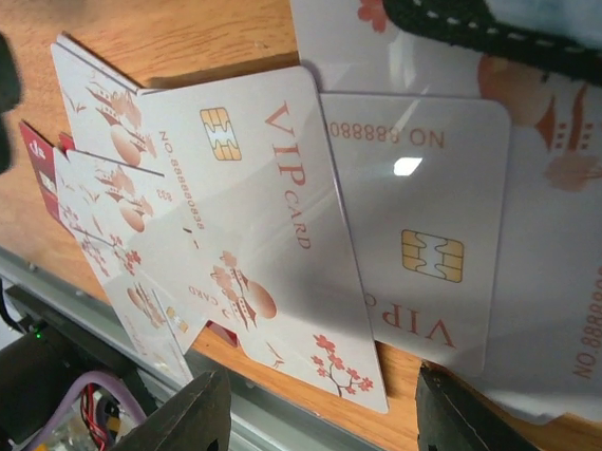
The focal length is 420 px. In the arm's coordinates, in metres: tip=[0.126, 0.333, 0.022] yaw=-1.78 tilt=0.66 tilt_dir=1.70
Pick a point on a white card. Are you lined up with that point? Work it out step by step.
White card: pixel (245, 151)
Spot straight below the gripper: (355, 355)
Gap right in the picture ≈ -0.030 m
Gap up in the picture ≈ 0.048 m
Picture right, in the arm's axes = (cos(yaw), sin(yaw)) = (cos(-1.78), sin(-1.78)) = (-0.208, -0.978)
Picture up, in the arm's axes = (-sin(yaw), cos(yaw)) = (0.978, -0.208)
Move = gap right × picture right + gap up × picture up = -0.030 × (-0.208, -0.978) + 0.048 × (0.978, -0.208) = (0.053, 0.019) m
New position = tip + move = (0.126, 0.333) + (0.053, 0.019) = (0.179, 0.352) m
Distance to move = √(0.053² + 0.019²) = 0.056 m
Lined up (within 0.02 m)? 0.056 ≥ 0.02, so no
